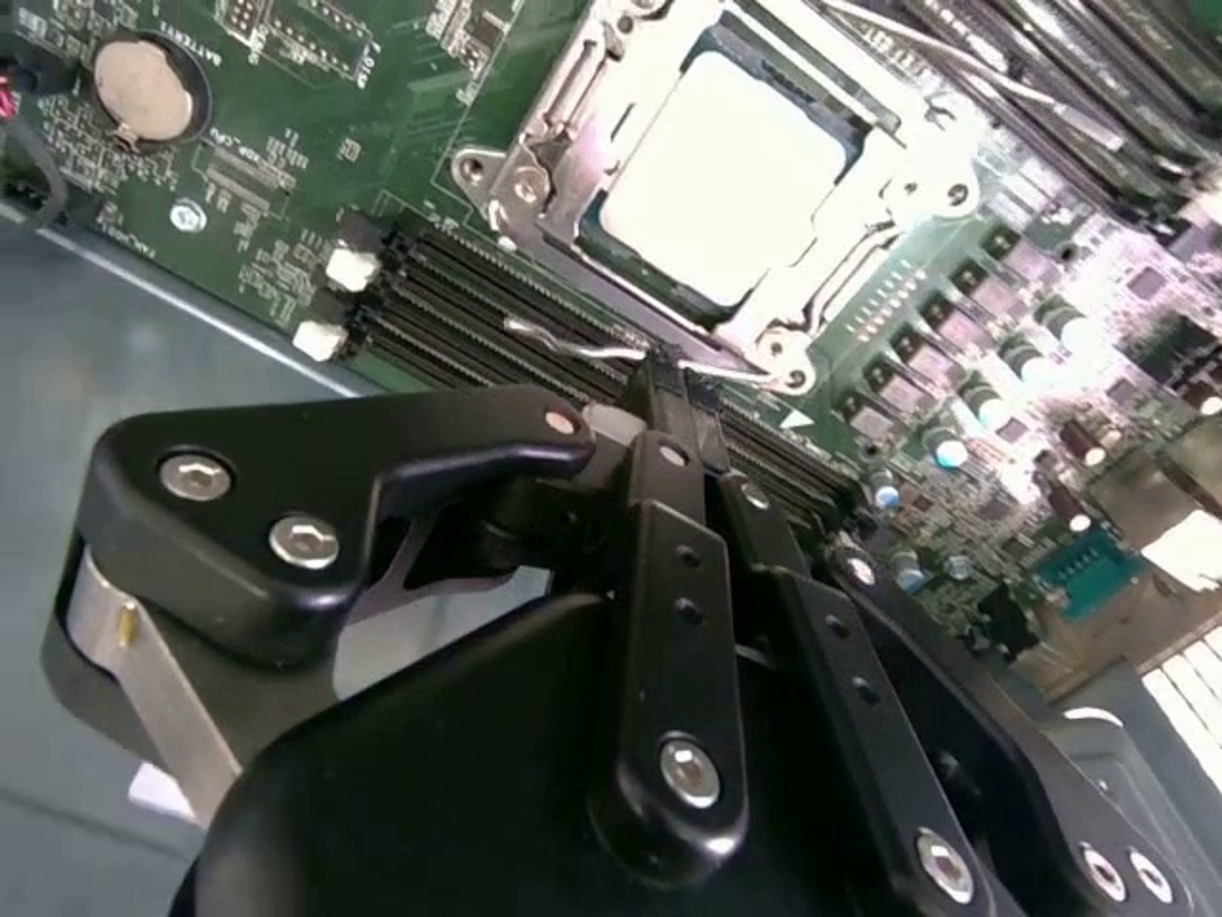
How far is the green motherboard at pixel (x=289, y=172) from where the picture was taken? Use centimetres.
Roughly 17.2 cm.

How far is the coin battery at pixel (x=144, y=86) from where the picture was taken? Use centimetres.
Roughly 15.8 cm.

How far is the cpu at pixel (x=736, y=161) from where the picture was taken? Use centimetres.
Roughly 16.0 cm.

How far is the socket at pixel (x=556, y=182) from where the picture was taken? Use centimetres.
Roughly 16.5 cm.

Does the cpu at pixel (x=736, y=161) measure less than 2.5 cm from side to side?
No.

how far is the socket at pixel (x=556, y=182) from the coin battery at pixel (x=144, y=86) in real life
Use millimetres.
Roughly 89 mm.

